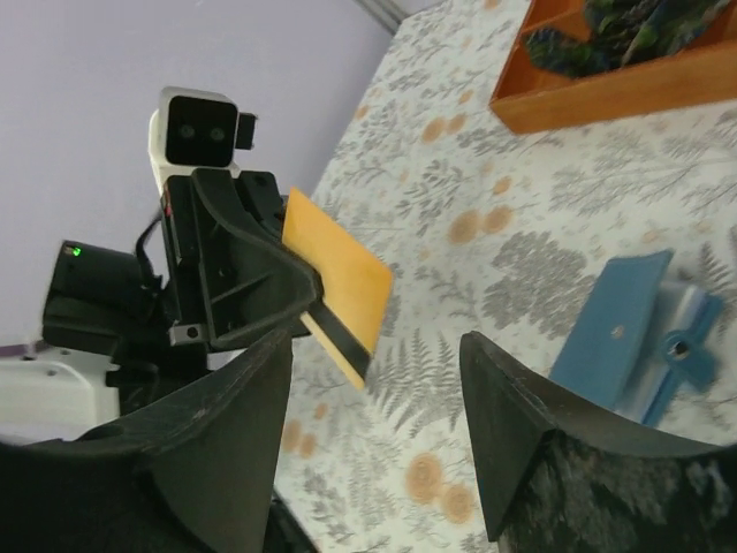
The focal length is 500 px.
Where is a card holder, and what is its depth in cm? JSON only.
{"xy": [636, 351], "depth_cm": 27.4}
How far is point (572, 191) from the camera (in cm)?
41.5
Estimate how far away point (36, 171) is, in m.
0.642
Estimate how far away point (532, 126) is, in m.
0.468
